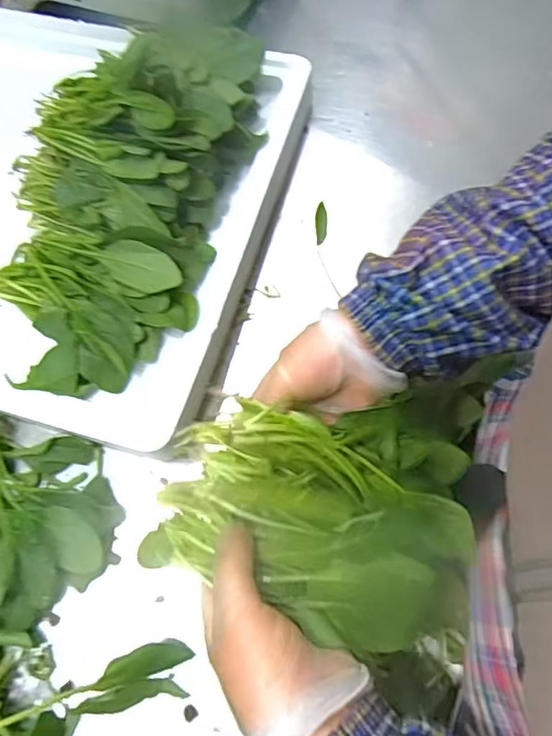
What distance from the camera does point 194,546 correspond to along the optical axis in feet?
1.148

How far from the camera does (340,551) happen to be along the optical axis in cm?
32.3

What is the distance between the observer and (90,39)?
0.601 m

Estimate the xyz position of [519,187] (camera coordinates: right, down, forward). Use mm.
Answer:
(154, -115, 317)

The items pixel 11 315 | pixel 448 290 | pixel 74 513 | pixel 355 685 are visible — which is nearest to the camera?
pixel 355 685

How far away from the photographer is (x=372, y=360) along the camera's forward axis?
13.03 inches

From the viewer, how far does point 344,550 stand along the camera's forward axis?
32.2cm

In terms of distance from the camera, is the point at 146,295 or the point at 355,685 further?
the point at 146,295

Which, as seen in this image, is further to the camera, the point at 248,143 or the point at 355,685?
the point at 248,143

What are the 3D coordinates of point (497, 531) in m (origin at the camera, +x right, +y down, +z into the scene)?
(0.126, 0.090, 0.308)

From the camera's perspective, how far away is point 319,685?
0.908 ft

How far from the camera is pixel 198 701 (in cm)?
42.4

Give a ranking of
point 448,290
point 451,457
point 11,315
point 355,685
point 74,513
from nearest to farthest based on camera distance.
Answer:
point 355,685
point 448,290
point 451,457
point 74,513
point 11,315

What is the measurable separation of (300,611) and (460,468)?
0.134m

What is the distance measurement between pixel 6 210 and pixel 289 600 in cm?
46.8

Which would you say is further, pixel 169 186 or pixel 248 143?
pixel 248 143

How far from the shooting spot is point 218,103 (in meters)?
0.508

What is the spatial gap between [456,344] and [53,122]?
44.3 cm

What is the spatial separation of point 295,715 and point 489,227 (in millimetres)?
277

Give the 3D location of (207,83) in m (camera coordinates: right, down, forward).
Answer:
(-0.069, -0.292, 0.516)

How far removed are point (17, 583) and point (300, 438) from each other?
0.279 meters

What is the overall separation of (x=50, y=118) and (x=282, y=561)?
46.2cm

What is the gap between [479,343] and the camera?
0.321 meters
